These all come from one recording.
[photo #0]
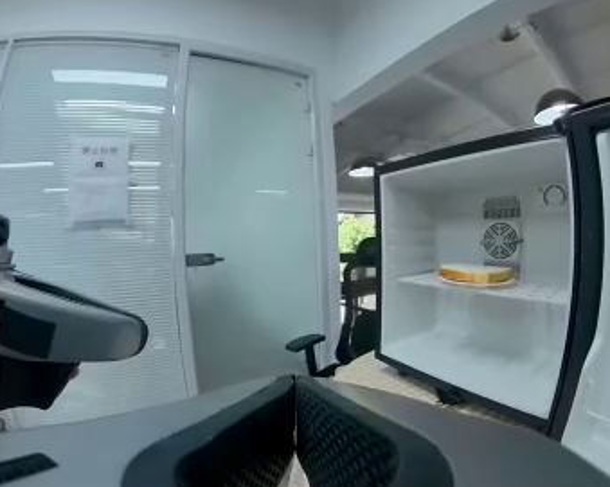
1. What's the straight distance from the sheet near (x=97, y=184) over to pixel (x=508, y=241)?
1.71 meters.
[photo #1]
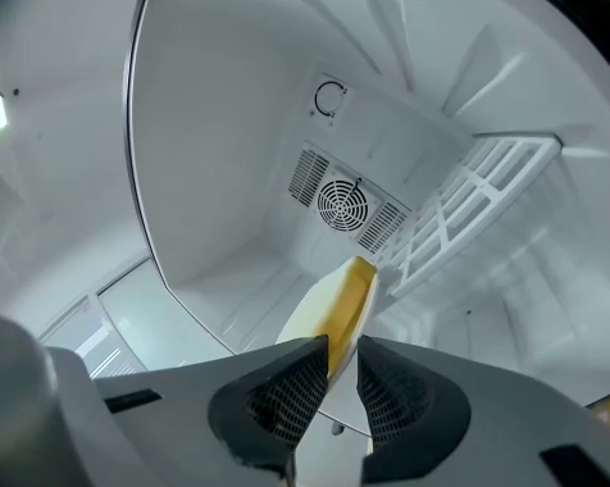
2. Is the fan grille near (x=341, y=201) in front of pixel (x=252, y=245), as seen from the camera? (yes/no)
Yes.
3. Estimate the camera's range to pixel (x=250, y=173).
0.28 meters.
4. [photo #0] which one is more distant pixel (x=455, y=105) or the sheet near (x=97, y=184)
Pixel (x=455, y=105).
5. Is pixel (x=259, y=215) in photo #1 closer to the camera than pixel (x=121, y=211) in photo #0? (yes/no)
Yes.
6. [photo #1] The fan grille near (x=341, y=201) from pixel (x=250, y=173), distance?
0.14 meters.
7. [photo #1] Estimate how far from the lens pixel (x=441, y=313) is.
0.27 meters.
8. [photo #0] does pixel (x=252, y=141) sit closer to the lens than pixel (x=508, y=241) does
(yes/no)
No.
